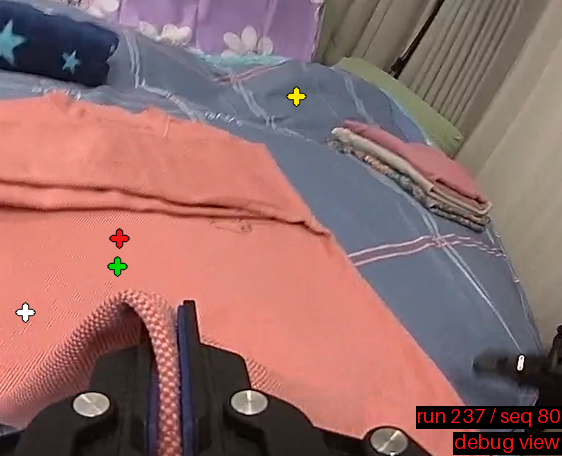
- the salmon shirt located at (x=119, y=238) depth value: 0.32m
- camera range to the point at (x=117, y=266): 0.30m
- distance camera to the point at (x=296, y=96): 1.04m
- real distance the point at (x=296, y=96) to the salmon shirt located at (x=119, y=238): 0.81m
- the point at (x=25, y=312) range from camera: 0.23m
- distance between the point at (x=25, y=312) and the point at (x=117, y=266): 0.08m
